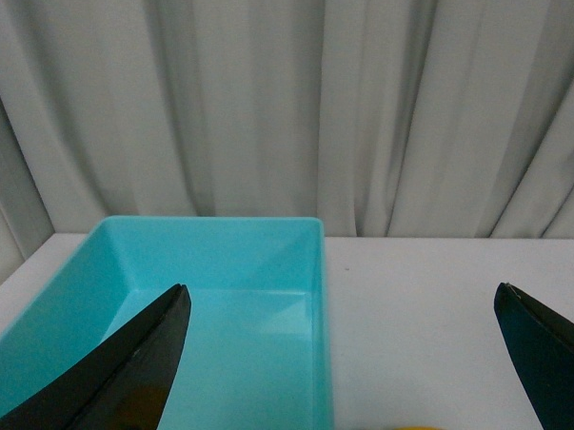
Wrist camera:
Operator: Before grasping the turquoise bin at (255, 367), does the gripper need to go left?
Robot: Yes
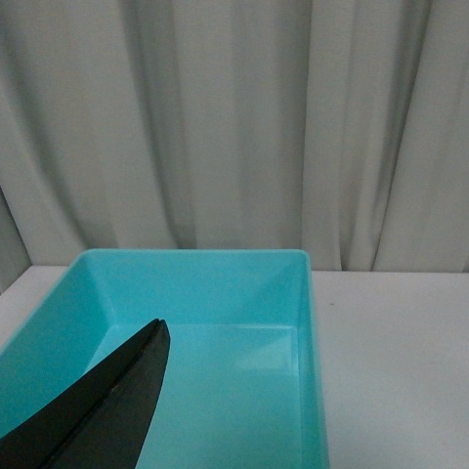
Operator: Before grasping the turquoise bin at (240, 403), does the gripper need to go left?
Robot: Yes
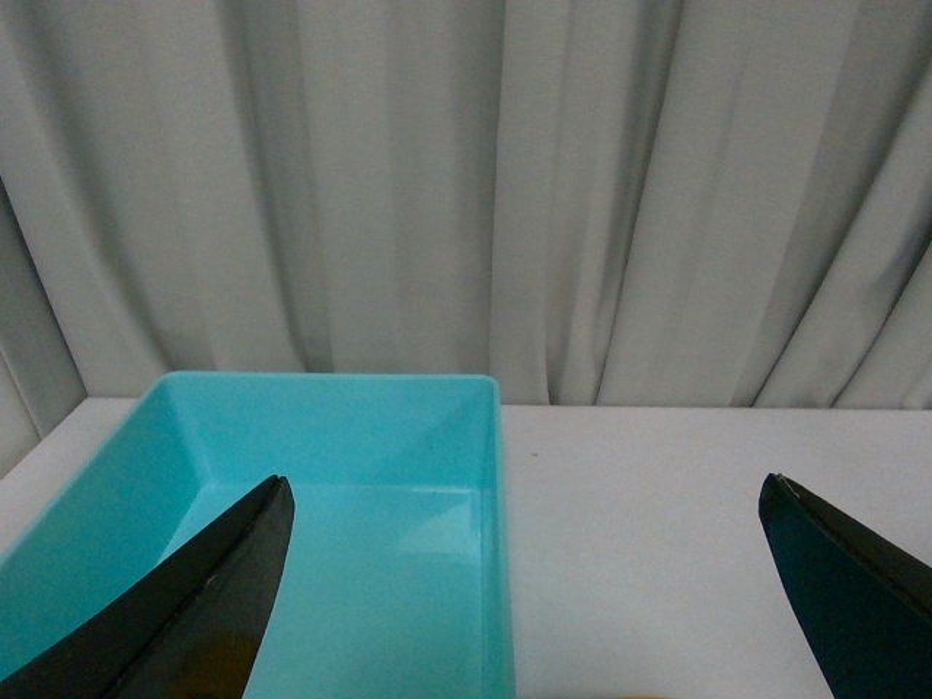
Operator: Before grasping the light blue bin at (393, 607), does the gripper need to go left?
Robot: Yes
